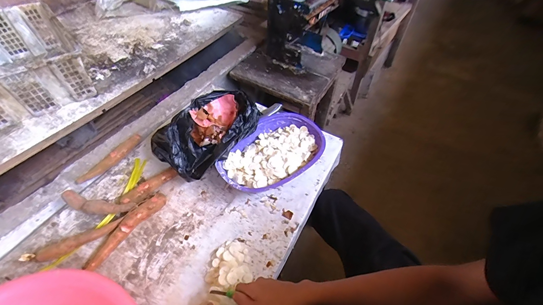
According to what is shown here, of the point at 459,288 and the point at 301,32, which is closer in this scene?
the point at 459,288

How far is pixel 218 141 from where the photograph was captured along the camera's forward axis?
655 mm

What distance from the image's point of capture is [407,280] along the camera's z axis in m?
0.371

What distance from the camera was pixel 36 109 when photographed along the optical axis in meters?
0.768

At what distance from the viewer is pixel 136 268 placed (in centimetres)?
54.9

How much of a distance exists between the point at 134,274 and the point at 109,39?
1.037m

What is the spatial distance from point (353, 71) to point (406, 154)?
2.140ft

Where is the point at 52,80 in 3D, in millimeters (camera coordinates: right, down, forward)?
(-655, -214, 744)

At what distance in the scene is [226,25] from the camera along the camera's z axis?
46.68 inches

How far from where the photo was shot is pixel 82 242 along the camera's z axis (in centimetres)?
56.9

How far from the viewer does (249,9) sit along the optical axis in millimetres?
1649

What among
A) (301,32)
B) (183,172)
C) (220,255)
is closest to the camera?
(220,255)

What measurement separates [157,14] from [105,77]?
0.530 m

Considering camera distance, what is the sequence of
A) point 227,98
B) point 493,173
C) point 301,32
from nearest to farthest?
point 227,98 → point 301,32 → point 493,173

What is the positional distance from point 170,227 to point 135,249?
8.5 cm

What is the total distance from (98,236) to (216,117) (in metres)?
0.420

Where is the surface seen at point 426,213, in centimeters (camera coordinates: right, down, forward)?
(96.7, 37.8, 155.1)

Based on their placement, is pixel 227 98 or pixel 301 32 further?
pixel 301 32

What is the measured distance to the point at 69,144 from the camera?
141.6 centimetres

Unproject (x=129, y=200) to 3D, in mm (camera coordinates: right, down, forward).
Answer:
(-356, 120, 624)

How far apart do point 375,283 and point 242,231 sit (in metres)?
0.314

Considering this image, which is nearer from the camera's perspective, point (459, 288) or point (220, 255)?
point (459, 288)

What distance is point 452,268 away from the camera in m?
0.352
